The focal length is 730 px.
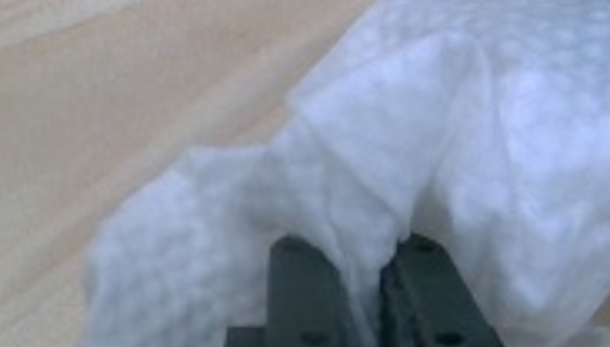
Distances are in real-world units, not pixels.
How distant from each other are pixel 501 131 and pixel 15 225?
0.266 feet

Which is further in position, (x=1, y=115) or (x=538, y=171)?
(x=1, y=115)

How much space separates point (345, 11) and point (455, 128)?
72mm

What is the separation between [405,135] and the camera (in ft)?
0.261

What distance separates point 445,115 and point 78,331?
0.220 feet

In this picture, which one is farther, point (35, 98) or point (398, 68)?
point (35, 98)

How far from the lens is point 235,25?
14.3 cm

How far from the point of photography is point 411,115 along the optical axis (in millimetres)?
79

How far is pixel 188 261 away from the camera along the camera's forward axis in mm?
83

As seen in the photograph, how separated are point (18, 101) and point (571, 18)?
9.4 centimetres

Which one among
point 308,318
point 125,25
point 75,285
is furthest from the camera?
point 125,25

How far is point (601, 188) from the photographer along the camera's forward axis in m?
0.081

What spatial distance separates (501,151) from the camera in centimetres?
7.9

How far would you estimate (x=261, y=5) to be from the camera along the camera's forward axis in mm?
146

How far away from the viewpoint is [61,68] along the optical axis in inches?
5.34

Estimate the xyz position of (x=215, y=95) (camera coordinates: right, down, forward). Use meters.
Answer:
(-0.017, -0.014, 0.135)

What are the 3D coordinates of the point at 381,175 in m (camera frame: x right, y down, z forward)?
(0.008, 0.000, 0.080)
